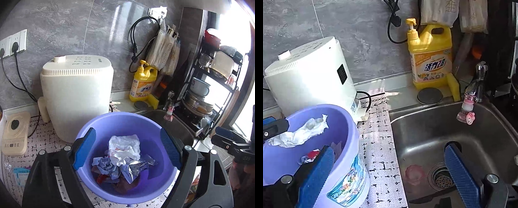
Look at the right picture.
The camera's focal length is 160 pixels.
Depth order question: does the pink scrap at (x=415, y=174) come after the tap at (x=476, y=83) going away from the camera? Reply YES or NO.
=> YES.
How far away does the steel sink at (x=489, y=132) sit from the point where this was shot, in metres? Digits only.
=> 0.432
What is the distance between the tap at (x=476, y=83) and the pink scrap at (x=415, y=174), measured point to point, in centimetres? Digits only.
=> 32.5
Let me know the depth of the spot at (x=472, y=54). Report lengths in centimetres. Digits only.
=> 50.9
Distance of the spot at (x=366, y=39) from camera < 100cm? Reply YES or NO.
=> YES.
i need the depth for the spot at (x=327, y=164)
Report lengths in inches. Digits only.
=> 4.0
